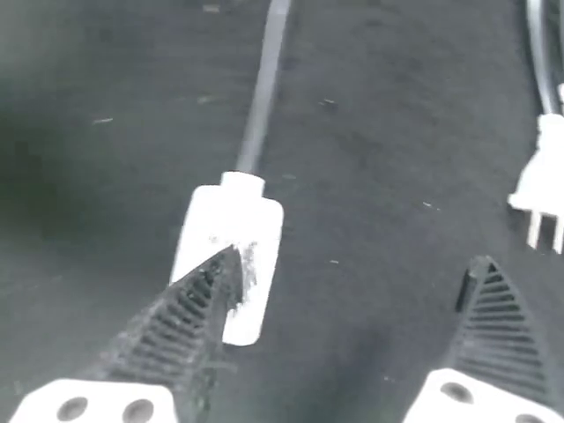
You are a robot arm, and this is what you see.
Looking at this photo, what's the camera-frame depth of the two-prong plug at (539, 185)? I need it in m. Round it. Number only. 0.16
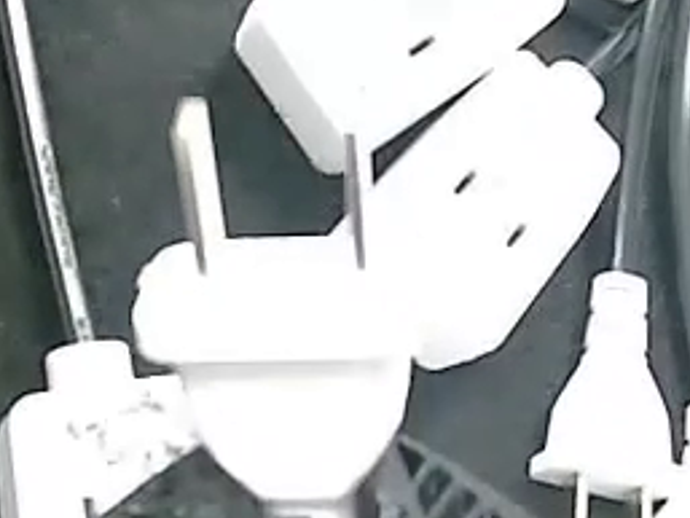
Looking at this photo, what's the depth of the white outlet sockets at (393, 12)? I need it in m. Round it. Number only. 0.19
